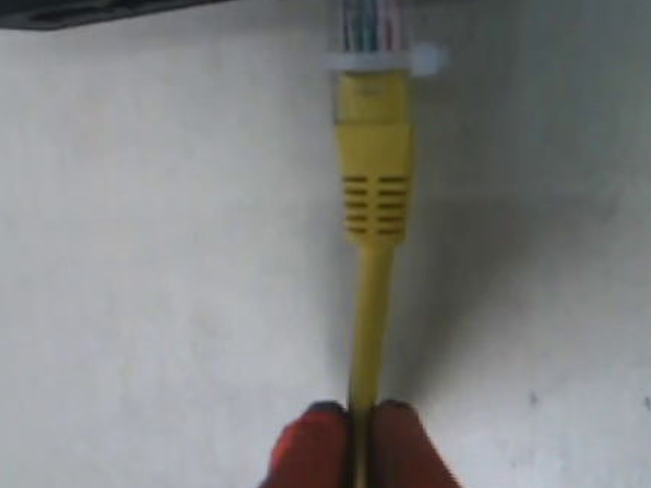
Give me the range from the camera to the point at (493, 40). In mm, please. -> 119
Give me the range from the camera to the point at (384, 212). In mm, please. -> 107
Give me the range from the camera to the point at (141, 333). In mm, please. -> 148
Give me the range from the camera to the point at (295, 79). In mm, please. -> 129
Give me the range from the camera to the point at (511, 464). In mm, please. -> 133
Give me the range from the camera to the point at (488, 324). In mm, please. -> 129
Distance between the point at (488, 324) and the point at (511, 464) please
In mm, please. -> 27
